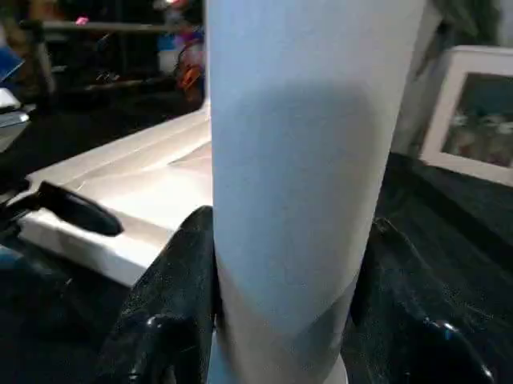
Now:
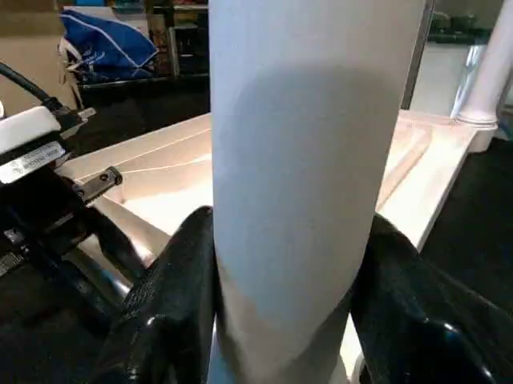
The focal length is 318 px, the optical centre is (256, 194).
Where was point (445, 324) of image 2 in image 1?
on the gripper
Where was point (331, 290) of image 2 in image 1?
on the gripper
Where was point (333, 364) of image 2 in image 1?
on the gripper
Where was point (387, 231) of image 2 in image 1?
on the gripper
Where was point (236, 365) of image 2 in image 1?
on the gripper
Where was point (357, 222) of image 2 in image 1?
on the gripper
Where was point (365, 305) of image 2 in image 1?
on the gripper
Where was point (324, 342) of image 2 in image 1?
on the gripper
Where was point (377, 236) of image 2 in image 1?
on the gripper
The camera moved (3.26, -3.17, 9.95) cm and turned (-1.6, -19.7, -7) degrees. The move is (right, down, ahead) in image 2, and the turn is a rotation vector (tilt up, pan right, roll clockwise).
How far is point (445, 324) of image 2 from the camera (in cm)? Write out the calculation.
In image 1: it moves with the camera, so can't triangulate
Depth ≈ 5.0 cm
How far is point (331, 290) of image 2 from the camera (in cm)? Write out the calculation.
In image 1: it moves with the camera, so can't triangulate
Depth ≈ 6.7 cm
